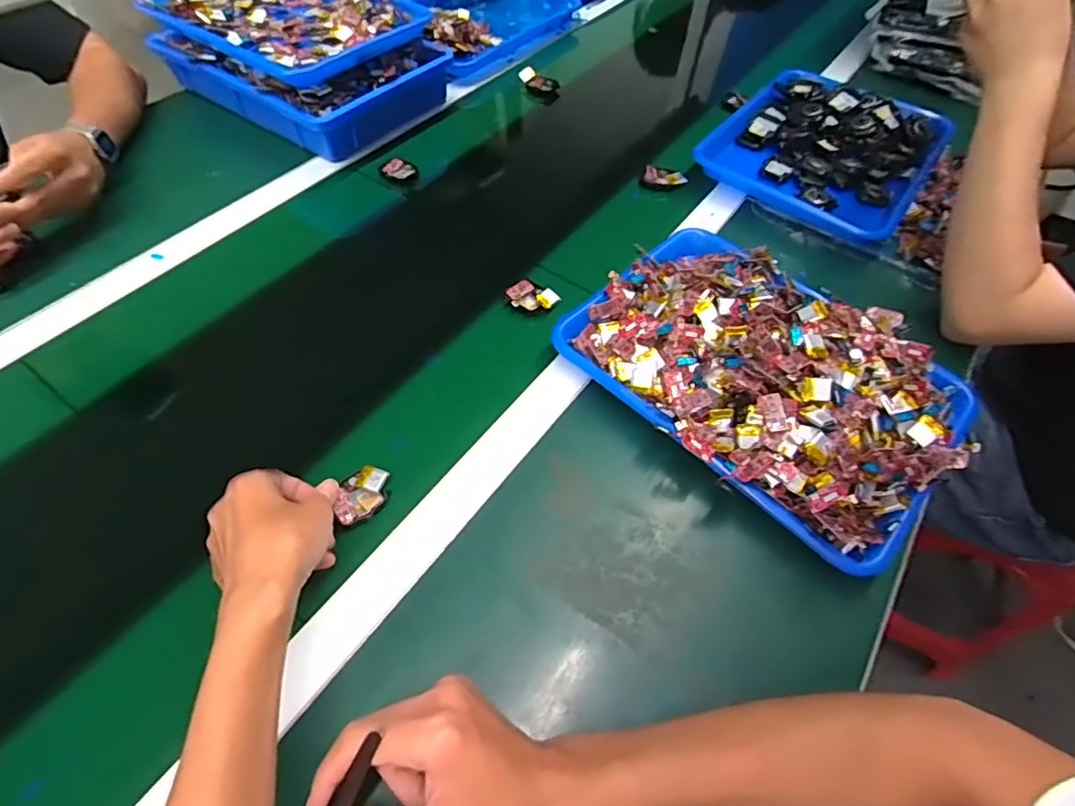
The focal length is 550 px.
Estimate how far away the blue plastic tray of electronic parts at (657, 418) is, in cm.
49.8
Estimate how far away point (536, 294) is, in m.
0.576
